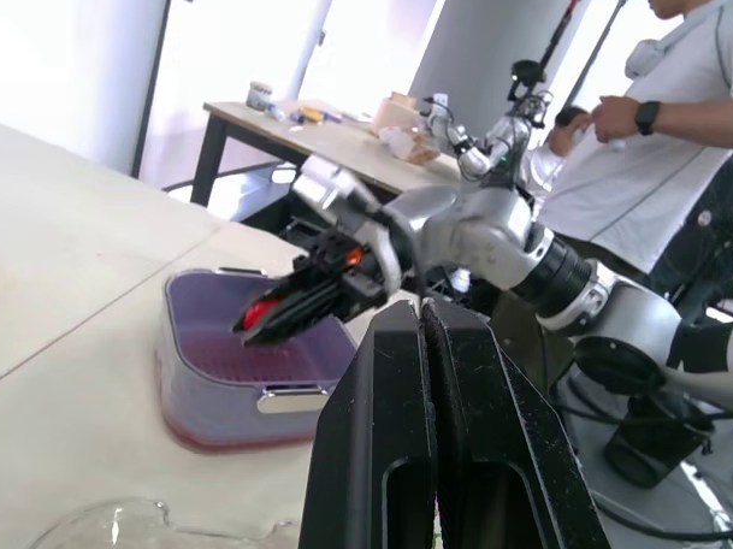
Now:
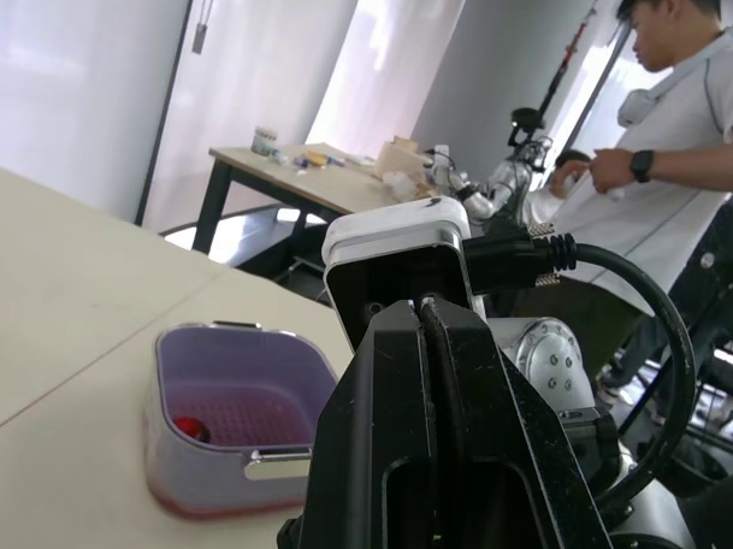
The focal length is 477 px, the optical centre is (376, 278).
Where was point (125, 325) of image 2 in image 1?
[131, 274]
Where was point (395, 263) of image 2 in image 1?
moved
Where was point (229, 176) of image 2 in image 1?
[224, 132]
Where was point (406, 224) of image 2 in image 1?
moved
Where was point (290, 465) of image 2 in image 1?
[301, 399]
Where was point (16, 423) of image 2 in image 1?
[33, 363]
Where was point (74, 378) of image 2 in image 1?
[85, 322]
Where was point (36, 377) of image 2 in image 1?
[49, 321]
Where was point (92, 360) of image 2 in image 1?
[101, 306]
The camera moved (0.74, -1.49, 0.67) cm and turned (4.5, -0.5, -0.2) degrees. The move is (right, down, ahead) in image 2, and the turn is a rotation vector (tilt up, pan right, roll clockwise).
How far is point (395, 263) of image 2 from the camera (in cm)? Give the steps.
Same point in image 1: it moved, so can't triangulate
Depth by eye: about 14.0 cm
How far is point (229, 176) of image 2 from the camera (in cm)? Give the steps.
Same point in image 1: (224, 132)
Lens distortion: small
With the camera's turn undone = (224, 132) rotated by (-4.5, 0.5, 0.2) degrees = (232, 172)
Disparity in y = 172 - 176 = -4 px, too small to triangulate
Depth by eye: about 132.3 cm
